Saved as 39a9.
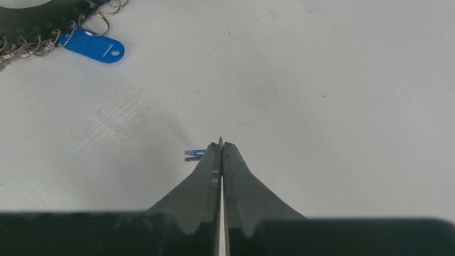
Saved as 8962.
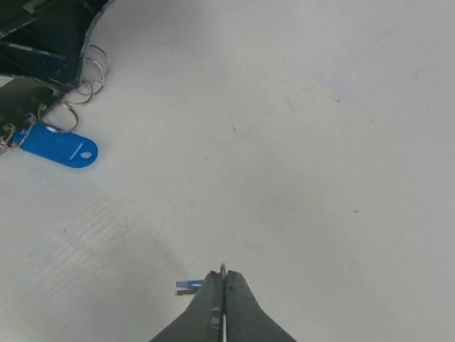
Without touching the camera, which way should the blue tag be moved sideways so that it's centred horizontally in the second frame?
right
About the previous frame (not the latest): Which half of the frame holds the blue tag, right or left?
left
